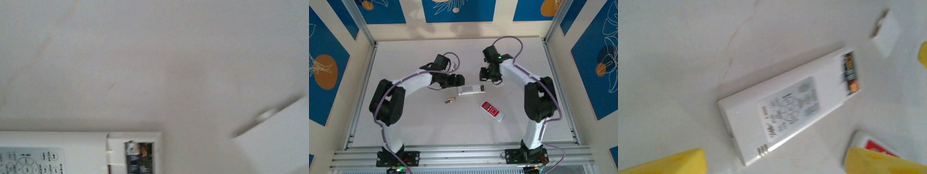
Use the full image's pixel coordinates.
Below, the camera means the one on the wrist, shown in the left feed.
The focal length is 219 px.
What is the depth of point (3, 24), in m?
0.171
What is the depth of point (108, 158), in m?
0.157
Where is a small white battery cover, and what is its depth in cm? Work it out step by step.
Position in the image: (282, 139)
Endpoints: (267, 112), (297, 168)
Size in the image = sqrt((297 - 267)^2 + (168 - 112)^2) = 64 px
Actual size: about 4.5 cm
Distance = focal length * actual size / size in the image = 219 * 4.5 / 64 = 15.4 cm
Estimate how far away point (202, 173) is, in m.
0.163
